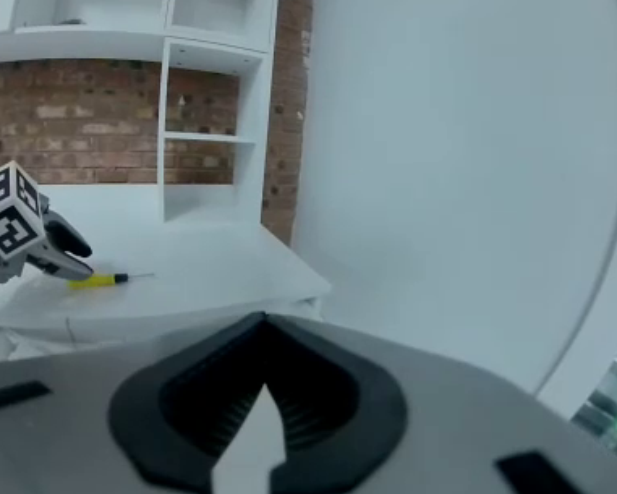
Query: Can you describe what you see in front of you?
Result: I see a white work surface with white shelving above it, set against a brick wall, and a large plain pale wall to the right. On the left, a gripper with black and white square markers is at a yellow-handled tool lying on the surface. My own gripper's dark jaws fill the lower middle of the view.
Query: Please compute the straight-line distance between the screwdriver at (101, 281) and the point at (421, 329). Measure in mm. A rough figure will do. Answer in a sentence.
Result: The actual distance between the screwdriver at (101, 281) and the point at (421, 329) is close to 743 millimeters.
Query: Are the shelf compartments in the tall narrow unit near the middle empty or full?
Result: They look empty.
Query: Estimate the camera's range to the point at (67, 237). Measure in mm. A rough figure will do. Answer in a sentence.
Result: Relative to the camera, the point at (67, 237) sits at a depth of 281 millimeters.
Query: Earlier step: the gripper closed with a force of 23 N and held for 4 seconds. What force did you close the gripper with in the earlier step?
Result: I closed the gripper with a force of 23 N.
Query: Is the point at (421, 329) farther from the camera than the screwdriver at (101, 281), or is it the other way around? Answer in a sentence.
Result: When the point at (421, 329) and the screwdriver at (101, 281) are compared by camera distance, the farther is the point at (421, 329).
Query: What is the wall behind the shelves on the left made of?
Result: It is made of brick.
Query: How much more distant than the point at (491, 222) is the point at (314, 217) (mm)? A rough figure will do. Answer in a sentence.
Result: Relative to the point at (491, 222), the point at (314, 217) is further back by 536 millimeters.
